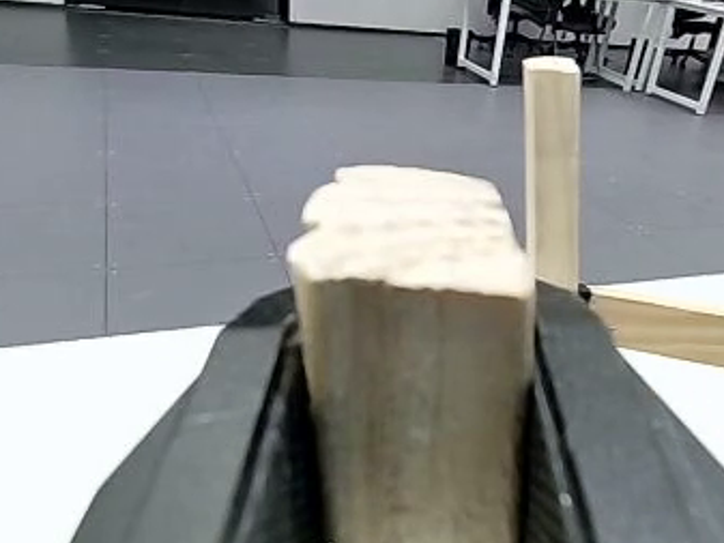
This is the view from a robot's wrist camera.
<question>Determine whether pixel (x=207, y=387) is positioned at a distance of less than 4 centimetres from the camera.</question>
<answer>No.</answer>
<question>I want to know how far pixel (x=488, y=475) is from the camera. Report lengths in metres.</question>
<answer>Seen from the camera, pixel (x=488, y=475) lies at a depth of 0.069 metres.</answer>
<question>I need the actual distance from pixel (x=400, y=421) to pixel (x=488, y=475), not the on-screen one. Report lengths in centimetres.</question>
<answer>The distance separating pixel (x=400, y=421) and pixel (x=488, y=475) is roughly 1.2 centimetres.</answer>
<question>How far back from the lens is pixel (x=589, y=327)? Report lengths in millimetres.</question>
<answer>From where the picture was taken, pixel (x=589, y=327) is about 70 millimetres away.</answer>
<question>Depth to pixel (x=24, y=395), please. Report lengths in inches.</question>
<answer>The camera is separated from pixel (x=24, y=395) by 16.5 inches.</answer>
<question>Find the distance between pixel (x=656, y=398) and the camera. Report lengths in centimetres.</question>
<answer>The camera sees pixel (x=656, y=398) at a depth of 6.0 centimetres.</answer>
